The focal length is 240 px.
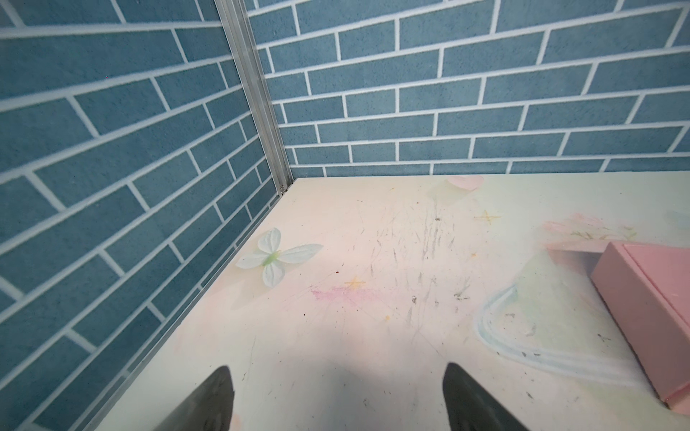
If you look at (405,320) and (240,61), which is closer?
(405,320)

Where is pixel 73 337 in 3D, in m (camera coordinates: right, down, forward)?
(-0.259, 0.093, 0.238)

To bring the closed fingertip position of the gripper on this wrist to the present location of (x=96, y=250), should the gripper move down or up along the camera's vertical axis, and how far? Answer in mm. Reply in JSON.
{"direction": "up", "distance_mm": 38}

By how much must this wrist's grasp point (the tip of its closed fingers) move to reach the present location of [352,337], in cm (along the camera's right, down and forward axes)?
(1.6, 3.9, 13.5)

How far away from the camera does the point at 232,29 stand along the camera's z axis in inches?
15.60

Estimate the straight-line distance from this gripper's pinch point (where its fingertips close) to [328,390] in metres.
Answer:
0.124

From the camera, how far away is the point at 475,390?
0.247ft

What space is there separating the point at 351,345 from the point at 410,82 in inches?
15.06

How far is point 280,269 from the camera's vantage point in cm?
31.5

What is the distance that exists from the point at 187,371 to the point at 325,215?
0.828 feet

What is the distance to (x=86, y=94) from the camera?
0.783 ft

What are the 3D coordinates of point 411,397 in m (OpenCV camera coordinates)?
(0.058, 0.115, 0.184)

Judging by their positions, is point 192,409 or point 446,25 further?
point 446,25

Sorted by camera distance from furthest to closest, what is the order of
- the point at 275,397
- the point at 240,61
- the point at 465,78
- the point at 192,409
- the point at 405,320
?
the point at 240,61, the point at 465,78, the point at 405,320, the point at 275,397, the point at 192,409

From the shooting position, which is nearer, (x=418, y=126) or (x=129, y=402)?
(x=129, y=402)

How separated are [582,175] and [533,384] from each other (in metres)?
0.341

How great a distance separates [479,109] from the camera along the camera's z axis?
1.263ft

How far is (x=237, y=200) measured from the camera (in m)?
0.447

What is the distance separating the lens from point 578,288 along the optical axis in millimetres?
226

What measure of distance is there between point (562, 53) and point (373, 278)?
1.233 feet

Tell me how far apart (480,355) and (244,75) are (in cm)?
51.4

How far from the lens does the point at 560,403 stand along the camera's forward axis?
16.7 cm

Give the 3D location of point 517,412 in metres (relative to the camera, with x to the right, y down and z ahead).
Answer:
(0.126, 0.114, 0.167)

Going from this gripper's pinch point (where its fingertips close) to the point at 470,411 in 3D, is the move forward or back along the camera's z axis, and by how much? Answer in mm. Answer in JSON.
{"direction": "back", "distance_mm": 22}

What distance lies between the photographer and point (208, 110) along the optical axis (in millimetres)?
376

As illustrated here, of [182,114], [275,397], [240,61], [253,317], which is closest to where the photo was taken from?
[275,397]

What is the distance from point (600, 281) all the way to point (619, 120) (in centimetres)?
28.4
